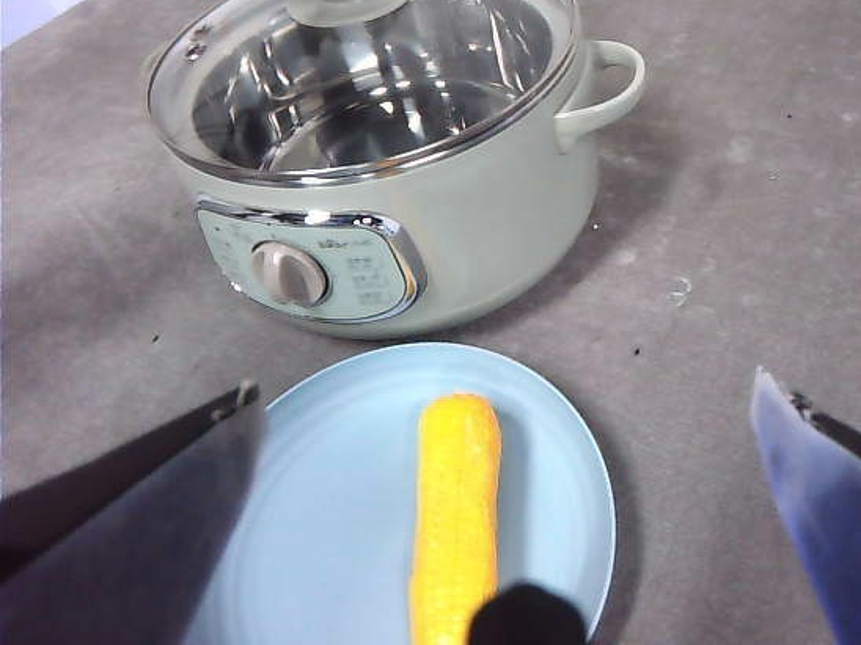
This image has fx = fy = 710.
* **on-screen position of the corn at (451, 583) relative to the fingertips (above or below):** below
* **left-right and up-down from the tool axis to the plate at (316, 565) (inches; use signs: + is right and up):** [-3.6, -7.0]
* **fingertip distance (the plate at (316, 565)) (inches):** 9.7
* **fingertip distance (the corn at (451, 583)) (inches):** 7.7
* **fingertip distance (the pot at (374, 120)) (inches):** 16.0
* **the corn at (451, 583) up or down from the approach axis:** down
